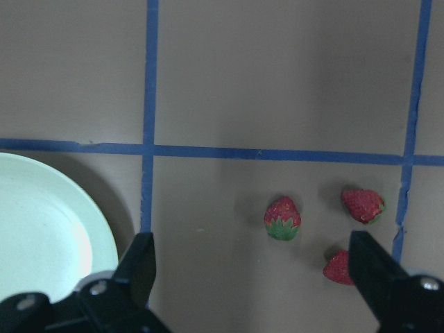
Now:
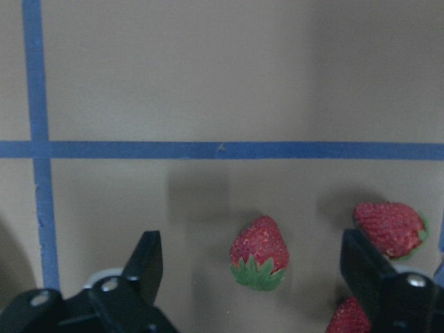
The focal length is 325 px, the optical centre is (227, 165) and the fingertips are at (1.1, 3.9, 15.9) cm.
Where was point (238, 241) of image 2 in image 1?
[270, 209]
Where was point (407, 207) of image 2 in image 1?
[374, 192]
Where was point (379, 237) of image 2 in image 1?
[356, 209]
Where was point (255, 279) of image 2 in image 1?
[281, 231]
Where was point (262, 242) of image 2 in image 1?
[285, 209]
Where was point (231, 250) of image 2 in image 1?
[265, 215]
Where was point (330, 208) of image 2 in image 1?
[326, 193]
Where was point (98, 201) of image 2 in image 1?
[180, 184]
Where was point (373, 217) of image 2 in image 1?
[353, 197]
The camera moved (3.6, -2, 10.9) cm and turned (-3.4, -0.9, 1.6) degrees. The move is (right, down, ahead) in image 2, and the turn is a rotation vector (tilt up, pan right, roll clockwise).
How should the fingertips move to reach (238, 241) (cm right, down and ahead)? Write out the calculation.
In image 1: (270, 209)
Lens distortion: small
Corrected for the turn = (270, 209) rotated by (3.4, 0.9, -1.6) degrees = (276, 188)
Shift in y = 188 - 241 = -53 px
Pixels from centre = 188 - 165 = 23 px
Depth = (focal length * move down - pixels from centre * move ahead) / shift = (325 * (-2) - 23 * 10.9) / (-53) = (-650 - 250.7) / (-53) = -900.7 / (-53) = 17.0 cm
Right of the camera = (x - centre x) * depth / focal length = (238 - 227) * 17.0 / 325 = 0.6 cm
Down from the camera = (y - centre y) * depth / focal length = (241 - 165) * 17.0 / 325 = 4.0 cm
Offset = (right, down, depth) - fingertips = (0.6, 4.0, 17.0) - (1.1, 3.9, 15.9) = (-0.5, 0.1, 1.1) cm
Between the fingers? maybe
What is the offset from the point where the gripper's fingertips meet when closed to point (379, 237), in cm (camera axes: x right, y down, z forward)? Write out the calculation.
In image 1: (356, 209)
Lens distortion: small
Corrected for the turn = (356, 209) rotated by (3.4, 0.9, -1.6) degrees = (362, 186)
Shift in y = 186 - 237 = -51 px
Pixels from centre = 186 - 165 = 21 px
Depth = (focal length * move down - pixels from centre * move ahead) / shift = (325 * (-2) - 21 * 10.9) / (-51) = (-650 - 228.9) / (-51) = -878.9 / (-51) = 17.2 cm
Right of the camera = (x - centre x) * depth / focal length = (379 - 227) * 17.2 / 325 = 8.0 cm
Down from the camera = (y - centre y) * depth / focal length = (237 - 165) * 17.2 / 325 = 3.8 cm
Offset = (right, down, depth) - fingertips = (8.0, 3.8, 17.2) - (1.1, 3.9, 15.9) = (6.9, -0.1, 1.3) cm
Between the fingers? no
